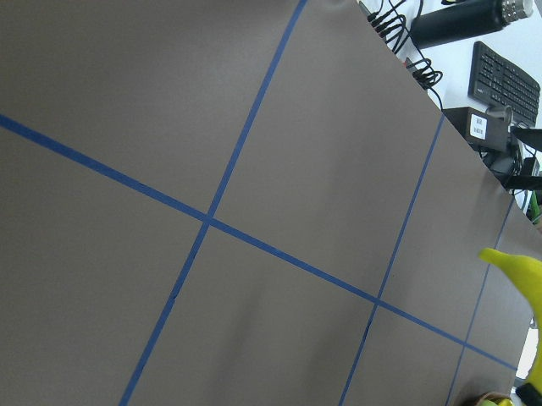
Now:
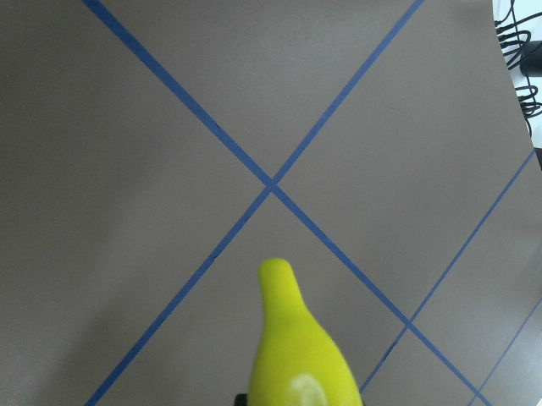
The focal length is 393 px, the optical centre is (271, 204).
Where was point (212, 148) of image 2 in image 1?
[142, 205]
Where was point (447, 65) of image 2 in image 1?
[335, 69]
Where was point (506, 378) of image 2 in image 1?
[486, 319]
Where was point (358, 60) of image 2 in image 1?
[252, 90]
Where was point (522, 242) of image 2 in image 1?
[457, 196]
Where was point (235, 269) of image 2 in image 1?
[197, 302]
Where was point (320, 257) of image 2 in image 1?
[273, 267]
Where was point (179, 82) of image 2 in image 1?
[94, 158]
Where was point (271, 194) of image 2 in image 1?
[210, 226]
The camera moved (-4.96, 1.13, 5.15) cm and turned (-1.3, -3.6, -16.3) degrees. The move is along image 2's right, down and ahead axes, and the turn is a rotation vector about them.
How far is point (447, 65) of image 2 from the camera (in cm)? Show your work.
In image 1: (335, 69)
Lens distortion: small
Without the rotation = (335, 69) rotated by (1.3, 3.6, 16.3) degrees = (399, 84)
Shift in x = 399 - 447 = -48 px
Pixels from centre = 399 - 271 = 128 px
Depth = (focal length * move right - pixels from centre * move ahead) / shift = (393 * (-4.96) - 128 * 5.15) / (-48) = (-1949.28 - 659.2) / (-48) = -2608.48 / (-48) = 54.3 cm
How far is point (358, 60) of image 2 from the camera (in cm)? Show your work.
In image 1: (252, 90)
Lens distortion: small
Without the rotation = (252, 90) rotated by (1.3, 3.6, 16.3) degrees = (311, 83)
Shift in x = 311 - 358 = -47 px
Pixels from centre = 311 - 271 = 40 px
Depth = (focal length * move right - pixels from centre * move ahead) / shift = (393 * (-4.96) - 40 * 5.15) / (-47) = (-1949.28 - 206) / (-47) = -2155.28 / (-47) = 45.9 cm
